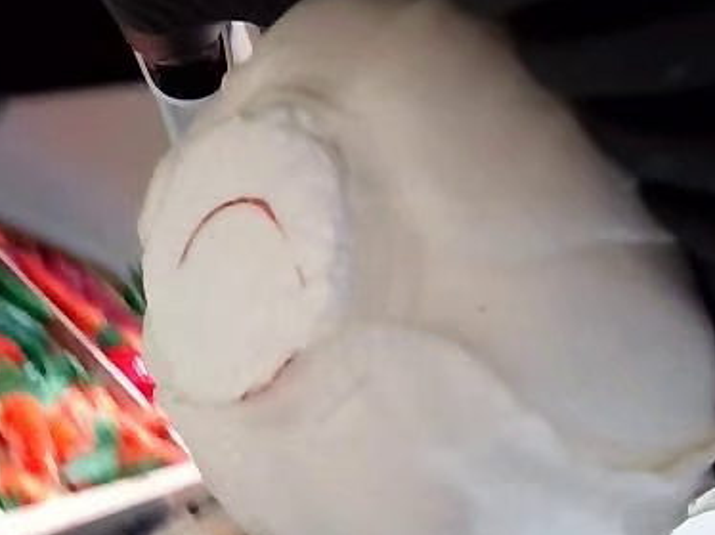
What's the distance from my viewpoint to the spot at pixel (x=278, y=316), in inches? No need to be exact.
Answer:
3 inches
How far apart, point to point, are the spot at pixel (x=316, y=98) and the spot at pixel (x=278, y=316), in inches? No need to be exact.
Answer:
1 inch
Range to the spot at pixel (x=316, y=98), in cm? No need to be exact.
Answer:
8 centimetres
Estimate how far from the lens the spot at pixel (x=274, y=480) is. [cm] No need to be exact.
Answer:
8 centimetres
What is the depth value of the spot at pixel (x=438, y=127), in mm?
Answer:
72 millimetres
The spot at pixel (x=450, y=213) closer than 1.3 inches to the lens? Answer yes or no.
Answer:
no
